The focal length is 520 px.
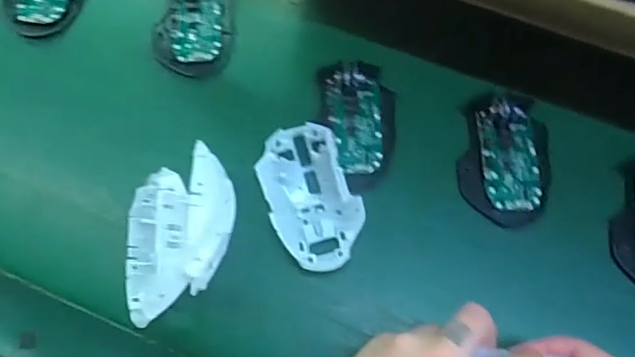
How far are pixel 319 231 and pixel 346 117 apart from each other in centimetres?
10.8

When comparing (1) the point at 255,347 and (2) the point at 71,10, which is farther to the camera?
(2) the point at 71,10

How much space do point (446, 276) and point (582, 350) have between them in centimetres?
12.5

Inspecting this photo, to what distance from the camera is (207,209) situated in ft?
1.213

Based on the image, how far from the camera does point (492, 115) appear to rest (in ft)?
1.473

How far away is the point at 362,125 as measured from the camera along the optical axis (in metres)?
0.454

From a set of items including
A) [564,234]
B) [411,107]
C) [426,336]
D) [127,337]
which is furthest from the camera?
[411,107]

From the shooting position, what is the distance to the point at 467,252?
43.9cm

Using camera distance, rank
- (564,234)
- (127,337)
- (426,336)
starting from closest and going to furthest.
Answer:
(426,336) < (127,337) < (564,234)

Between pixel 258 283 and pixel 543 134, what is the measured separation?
272 mm

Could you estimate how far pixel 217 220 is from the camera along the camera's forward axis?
14.82 inches

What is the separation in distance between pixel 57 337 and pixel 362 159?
0.277 metres

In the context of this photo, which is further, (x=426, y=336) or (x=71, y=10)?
(x=71, y=10)

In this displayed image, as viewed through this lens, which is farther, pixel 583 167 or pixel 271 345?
pixel 583 167

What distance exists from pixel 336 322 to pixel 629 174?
0.898 feet

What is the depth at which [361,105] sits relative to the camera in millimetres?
459

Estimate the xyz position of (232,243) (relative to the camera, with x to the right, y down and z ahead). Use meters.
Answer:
(-0.069, 0.053, 0.420)

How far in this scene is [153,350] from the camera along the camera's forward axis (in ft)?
1.259

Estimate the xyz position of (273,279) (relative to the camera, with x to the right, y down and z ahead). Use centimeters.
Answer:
(-3.5, 8.1, 41.1)

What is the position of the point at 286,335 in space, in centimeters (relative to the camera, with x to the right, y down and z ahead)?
(-2.5, 12.2, 39.9)

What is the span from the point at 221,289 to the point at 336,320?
0.305ft

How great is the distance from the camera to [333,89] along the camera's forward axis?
18.16 inches

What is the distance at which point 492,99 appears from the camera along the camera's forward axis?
1.479 ft
